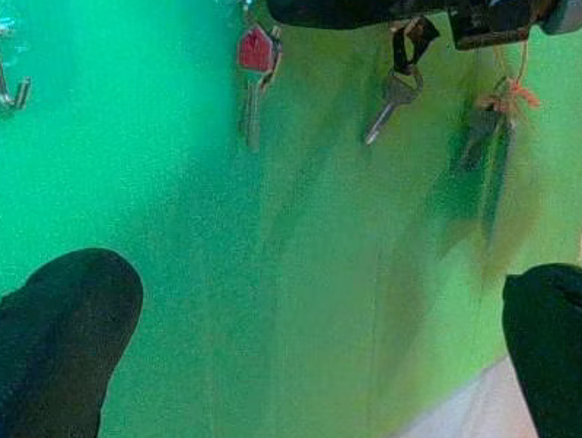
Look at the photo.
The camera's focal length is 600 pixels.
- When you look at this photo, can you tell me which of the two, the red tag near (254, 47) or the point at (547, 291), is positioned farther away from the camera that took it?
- The red tag near (254, 47)
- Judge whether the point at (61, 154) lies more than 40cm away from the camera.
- Nope
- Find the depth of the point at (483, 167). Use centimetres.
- Roughly 38.7cm
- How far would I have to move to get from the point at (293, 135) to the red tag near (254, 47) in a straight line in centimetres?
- Roughly 4.9cm
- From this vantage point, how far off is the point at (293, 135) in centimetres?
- Roughly 27.7cm
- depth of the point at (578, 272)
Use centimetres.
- Roughly 9.1cm
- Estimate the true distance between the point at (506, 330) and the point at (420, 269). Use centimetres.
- Roughly 28.8cm
